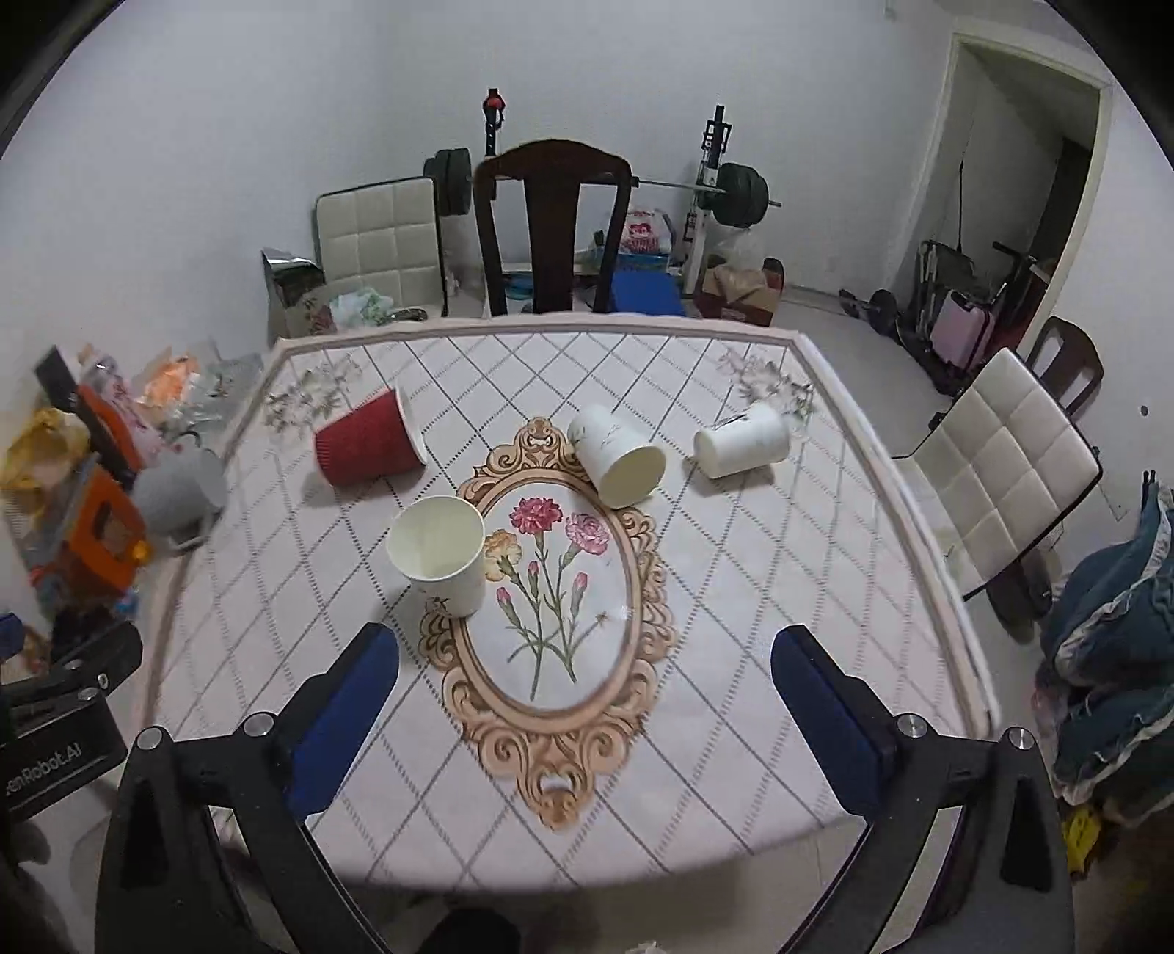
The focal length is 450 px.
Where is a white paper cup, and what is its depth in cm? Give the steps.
Position in the image: (756, 439)
Endpoints: (730, 419), (753, 467)
Apparent size = √((753 - 730)² + (467 - 419)²) = 53 px
Actual size ≈ 5.5 cm
Distance from the camera = focal length · actual size / apparent size = 450 · 5.5 / 53 = 46.7 cm
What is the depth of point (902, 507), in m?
0.470
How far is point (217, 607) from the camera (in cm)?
33.7
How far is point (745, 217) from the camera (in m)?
1.649
